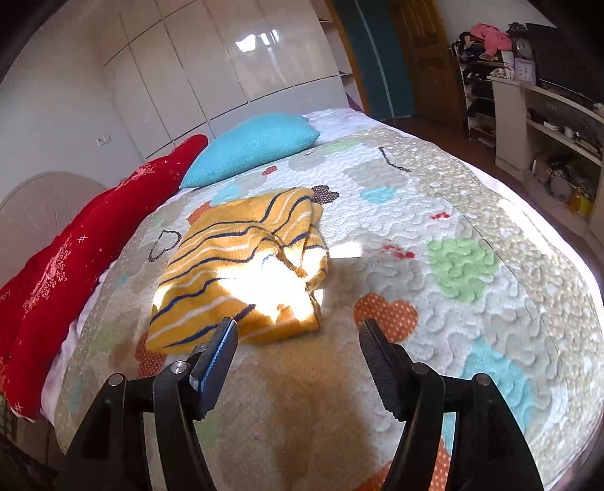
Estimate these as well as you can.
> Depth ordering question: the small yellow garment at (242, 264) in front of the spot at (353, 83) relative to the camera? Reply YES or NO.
YES
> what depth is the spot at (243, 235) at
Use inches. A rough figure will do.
about 10 inches
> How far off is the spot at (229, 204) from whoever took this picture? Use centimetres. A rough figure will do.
about 40 centimetres
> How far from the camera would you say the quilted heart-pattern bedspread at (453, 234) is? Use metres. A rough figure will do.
about 0.22 metres
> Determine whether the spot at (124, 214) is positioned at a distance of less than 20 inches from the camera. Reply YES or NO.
NO
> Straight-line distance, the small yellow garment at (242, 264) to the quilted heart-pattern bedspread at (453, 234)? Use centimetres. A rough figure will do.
about 23 centimetres
